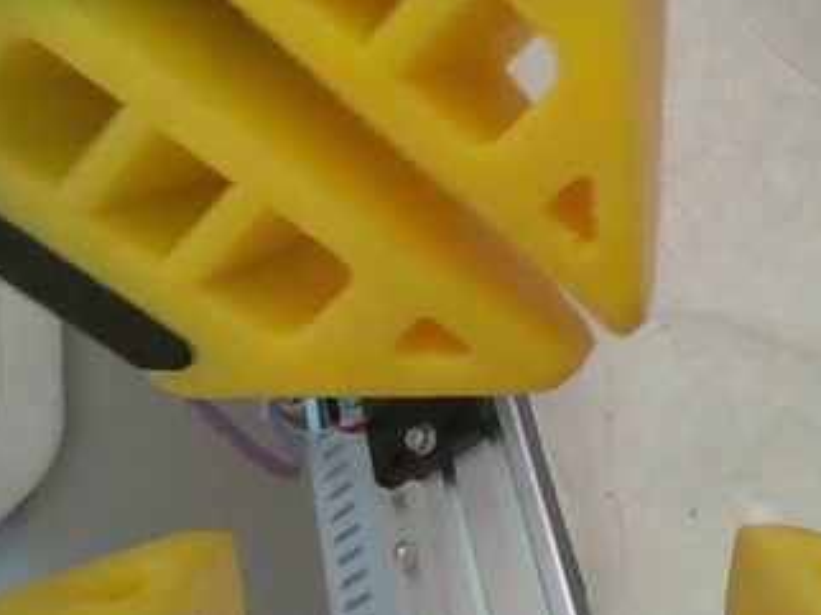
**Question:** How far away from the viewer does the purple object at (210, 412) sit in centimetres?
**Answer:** 58.4

